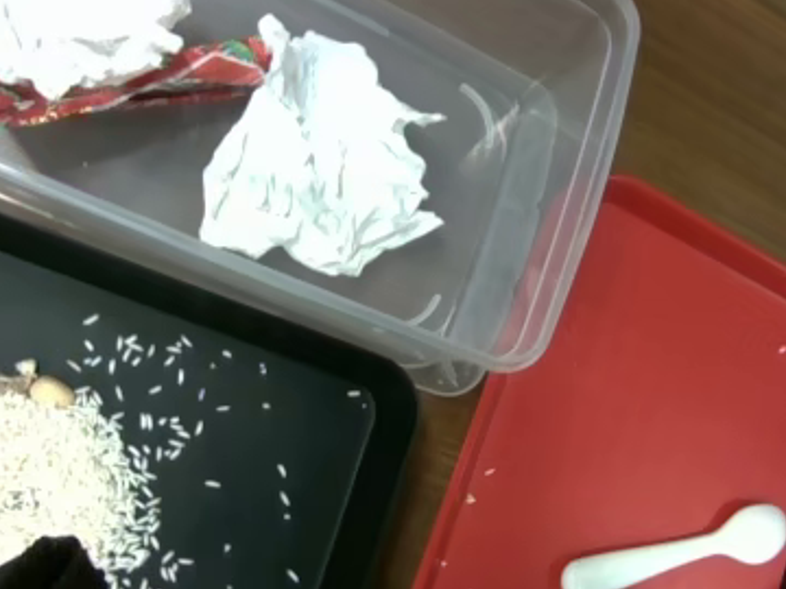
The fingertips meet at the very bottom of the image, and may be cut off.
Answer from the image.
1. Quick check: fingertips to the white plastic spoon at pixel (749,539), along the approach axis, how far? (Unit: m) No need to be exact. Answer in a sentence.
To be level with the white plastic spoon at pixel (749,539), the gripper must still advance 0.25 m.
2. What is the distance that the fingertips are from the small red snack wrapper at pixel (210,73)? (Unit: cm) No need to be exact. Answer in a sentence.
The small red snack wrapper at pixel (210,73) sits 29 cm from the gripper's fingertips.
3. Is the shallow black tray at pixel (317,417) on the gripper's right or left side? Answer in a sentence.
Relative to my fingers, the shallow black tray at pixel (317,417) is on my left.
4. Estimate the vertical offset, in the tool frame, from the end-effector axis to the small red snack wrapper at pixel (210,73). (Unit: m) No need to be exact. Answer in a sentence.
The TCP, moving up or down in the gripper frame to center on the small red snack wrapper at pixel (210,73), needs to go 0.03 m up.
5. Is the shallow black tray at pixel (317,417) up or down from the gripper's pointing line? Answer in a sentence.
For pointing at the shallow black tray at pixel (317,417), the required vertical shift in the gripper's own frame is down.
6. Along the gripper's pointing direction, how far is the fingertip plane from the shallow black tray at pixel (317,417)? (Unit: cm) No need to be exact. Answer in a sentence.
In the gripper's forward direction, the gap from the tips to the shallow black tray at pixel (317,417) measures 22 cm.
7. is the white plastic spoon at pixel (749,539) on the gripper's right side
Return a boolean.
True
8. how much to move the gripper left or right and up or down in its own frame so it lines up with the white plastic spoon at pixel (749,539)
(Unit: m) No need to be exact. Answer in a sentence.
In the tool frame, pointing the fingers straight at the white plastic spoon at pixel (749,539) calls for a shift of 0.18 m right and 0.22 m down.
